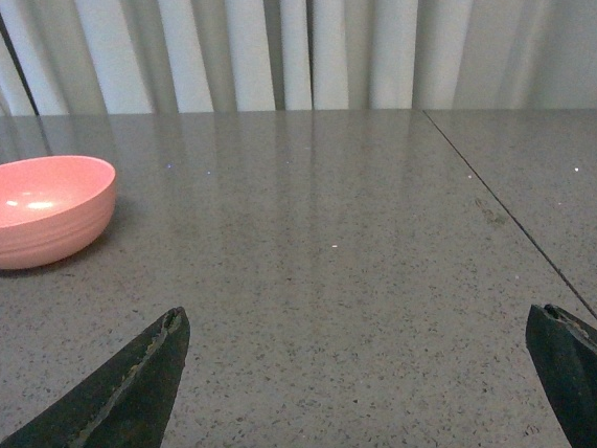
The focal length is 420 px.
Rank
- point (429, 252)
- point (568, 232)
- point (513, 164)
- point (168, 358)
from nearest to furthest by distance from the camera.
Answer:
point (168, 358) < point (429, 252) < point (568, 232) < point (513, 164)

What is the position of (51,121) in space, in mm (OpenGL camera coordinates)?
(-411, 170, -700)

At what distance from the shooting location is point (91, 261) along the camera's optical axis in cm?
33.7

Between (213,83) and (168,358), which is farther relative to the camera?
(213,83)

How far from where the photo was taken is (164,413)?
8.8cm

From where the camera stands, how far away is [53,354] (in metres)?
0.255

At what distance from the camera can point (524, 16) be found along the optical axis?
667 millimetres

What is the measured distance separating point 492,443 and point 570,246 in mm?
217

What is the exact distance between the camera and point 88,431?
64mm

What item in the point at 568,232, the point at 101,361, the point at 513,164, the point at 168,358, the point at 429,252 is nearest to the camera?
the point at 168,358

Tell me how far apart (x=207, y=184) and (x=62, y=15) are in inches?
18.00

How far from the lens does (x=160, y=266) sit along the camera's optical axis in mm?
330

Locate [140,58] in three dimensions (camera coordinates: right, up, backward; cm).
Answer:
(-26.2, 27.6, -69.5)

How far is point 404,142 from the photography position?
571mm

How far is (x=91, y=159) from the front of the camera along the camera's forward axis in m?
0.380

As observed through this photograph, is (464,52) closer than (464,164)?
No

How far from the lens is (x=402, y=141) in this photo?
0.575 metres

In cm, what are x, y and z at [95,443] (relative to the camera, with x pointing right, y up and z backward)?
(-3.2, -3.4, -6.5)

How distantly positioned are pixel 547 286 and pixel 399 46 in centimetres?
49.2

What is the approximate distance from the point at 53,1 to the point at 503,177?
718 millimetres

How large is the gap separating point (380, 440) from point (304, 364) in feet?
0.197

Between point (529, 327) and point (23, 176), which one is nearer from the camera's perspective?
point (529, 327)

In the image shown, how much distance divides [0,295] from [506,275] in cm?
37.2
